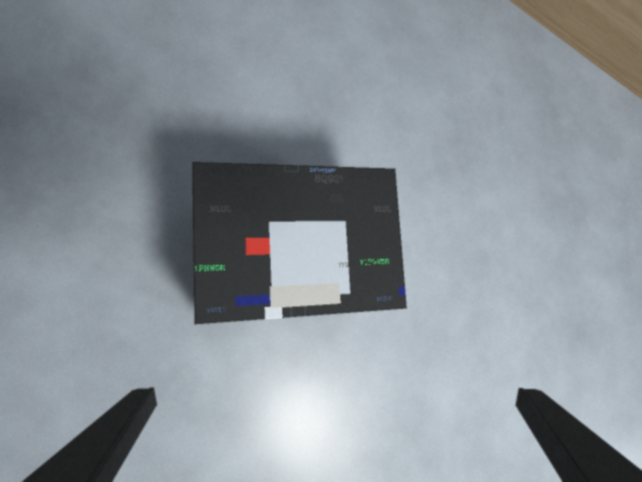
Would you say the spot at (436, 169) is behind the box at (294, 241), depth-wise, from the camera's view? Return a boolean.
true
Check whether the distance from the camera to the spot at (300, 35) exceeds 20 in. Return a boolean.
false
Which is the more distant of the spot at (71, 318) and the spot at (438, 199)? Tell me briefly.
I'd go with the spot at (438, 199).
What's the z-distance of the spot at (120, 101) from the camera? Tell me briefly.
It's 9.8 in away.
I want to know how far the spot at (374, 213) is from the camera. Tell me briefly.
Depth: 8.0 in.
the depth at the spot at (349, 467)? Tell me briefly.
It's 10.1 in away.
